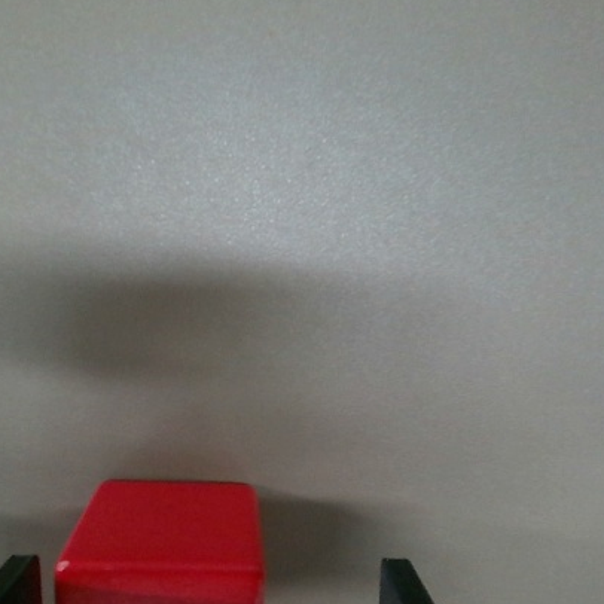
<question>Tell me the distance between the camera and the red block near (159,570). [m]</question>
<answer>0.134</answer>
<question>Check whether the red block near (159,570) lies right of the TCP. Answer yes or no.</question>
<answer>no</answer>
<question>For alignment with the red block near (159,570), how much vertical motion in the tool frame does the gripper need? [m]</question>
<answer>0.014 up</answer>
